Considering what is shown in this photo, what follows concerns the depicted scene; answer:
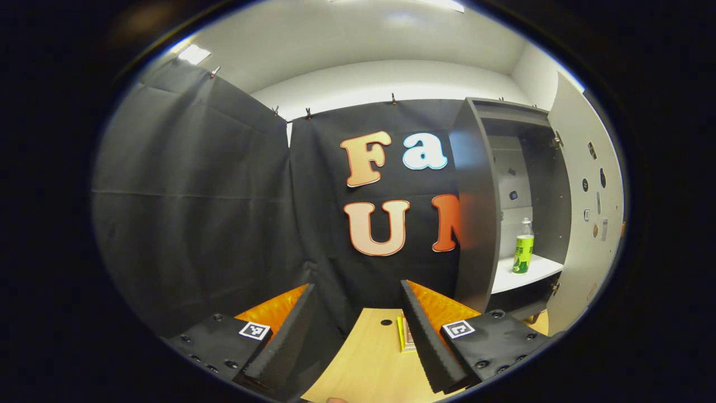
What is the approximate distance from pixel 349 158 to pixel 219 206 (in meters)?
0.71

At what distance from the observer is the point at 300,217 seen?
0.95 m

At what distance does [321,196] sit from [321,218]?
0.451ft

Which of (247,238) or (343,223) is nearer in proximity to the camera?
(247,238)

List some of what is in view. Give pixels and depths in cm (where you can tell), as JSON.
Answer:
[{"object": "white shelf", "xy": [534, 273]}, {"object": "cabinet", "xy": [475, 212], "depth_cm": 50.1}]

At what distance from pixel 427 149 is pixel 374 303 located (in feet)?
3.33

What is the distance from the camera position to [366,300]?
908 mm

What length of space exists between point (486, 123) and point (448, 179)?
15.88 inches

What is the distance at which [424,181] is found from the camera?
0.84m

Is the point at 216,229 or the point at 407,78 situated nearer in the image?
the point at 216,229

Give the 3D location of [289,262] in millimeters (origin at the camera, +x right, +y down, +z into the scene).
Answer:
(-339, 334, 814)

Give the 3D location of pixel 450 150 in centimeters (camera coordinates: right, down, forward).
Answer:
(48.3, -31.5, 80.0)

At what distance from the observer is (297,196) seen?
3.181 feet

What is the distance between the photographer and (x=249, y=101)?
0.63 metres

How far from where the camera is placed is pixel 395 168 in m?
0.89

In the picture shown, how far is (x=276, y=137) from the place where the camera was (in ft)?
2.93

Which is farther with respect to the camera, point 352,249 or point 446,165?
point 352,249

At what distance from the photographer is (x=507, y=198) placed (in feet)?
1.89
